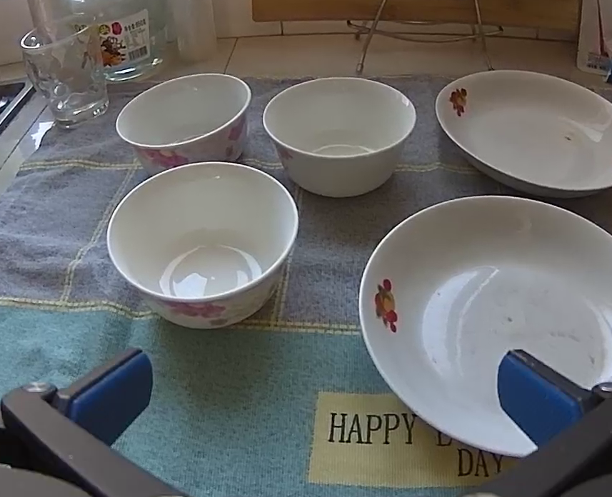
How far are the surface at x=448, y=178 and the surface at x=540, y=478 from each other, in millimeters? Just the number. 357
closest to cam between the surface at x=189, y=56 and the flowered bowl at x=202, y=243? flowered bowl at x=202, y=243
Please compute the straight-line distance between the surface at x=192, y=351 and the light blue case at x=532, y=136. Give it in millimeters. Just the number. No light blue case in view.
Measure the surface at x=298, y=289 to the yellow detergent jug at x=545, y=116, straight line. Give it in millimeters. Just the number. No yellow detergent jug visible.
